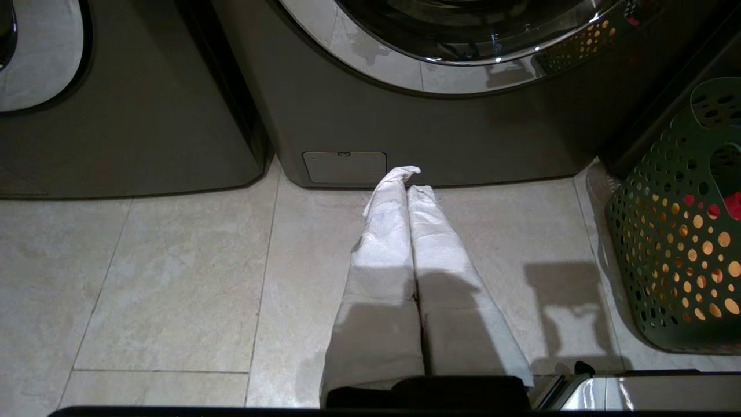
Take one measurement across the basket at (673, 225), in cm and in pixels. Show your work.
Actual size: about 37.5 cm
Endpoints: (673, 119), (673, 350)
Size in the image = 350 - 119 = 231 px
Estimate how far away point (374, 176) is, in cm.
77.3
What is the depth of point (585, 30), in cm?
48.0
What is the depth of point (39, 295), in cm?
75.6
